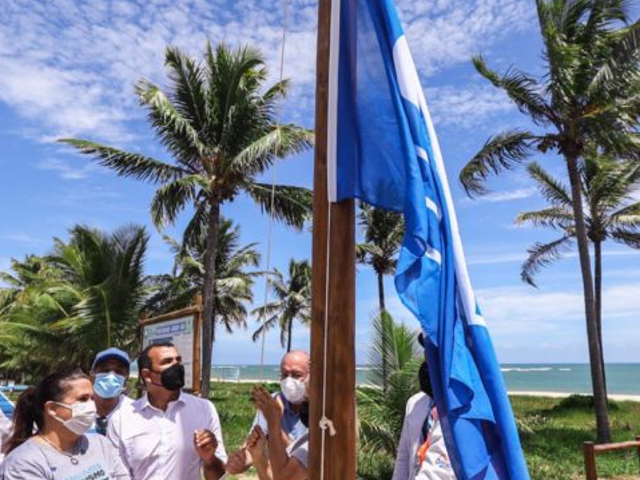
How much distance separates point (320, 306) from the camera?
5.77ft

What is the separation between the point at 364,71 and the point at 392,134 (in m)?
0.27

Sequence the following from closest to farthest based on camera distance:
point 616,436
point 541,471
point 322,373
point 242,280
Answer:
1. point 322,373
2. point 541,471
3. point 616,436
4. point 242,280

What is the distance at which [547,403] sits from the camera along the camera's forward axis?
28.2m

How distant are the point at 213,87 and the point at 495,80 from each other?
7.90 metres

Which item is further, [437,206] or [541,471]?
[541,471]

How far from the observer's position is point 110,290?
1619cm

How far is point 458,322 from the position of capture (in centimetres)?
188

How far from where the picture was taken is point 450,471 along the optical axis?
1.91 meters

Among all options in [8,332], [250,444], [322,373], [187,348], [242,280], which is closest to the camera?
[322,373]

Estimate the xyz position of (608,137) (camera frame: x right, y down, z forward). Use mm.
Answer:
(7174, -2571, 12428)

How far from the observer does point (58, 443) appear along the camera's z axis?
2.59 m

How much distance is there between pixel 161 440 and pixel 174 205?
42.6ft

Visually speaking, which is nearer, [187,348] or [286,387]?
[286,387]

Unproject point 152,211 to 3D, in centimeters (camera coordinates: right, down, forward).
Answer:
(-466, -79, 1598)

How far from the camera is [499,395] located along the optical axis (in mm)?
1821

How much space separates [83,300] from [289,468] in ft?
50.6

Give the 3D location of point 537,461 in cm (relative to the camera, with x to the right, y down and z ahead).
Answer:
(483, 492, 1114)

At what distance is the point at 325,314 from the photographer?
68.9 inches

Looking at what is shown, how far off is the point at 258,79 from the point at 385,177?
49.6 ft

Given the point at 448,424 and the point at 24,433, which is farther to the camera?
the point at 24,433

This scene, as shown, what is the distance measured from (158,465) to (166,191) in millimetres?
12835

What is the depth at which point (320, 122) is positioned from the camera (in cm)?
198
